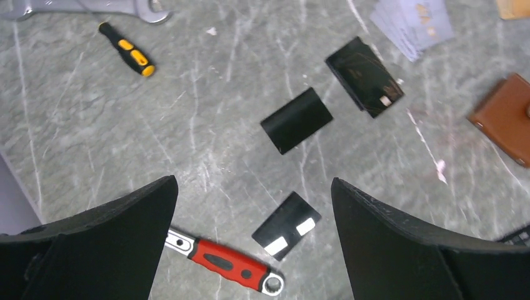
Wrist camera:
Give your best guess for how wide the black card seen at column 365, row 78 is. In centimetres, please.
5.8
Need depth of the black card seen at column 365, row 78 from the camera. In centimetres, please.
35.6
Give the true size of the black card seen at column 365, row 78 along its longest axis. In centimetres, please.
9.9
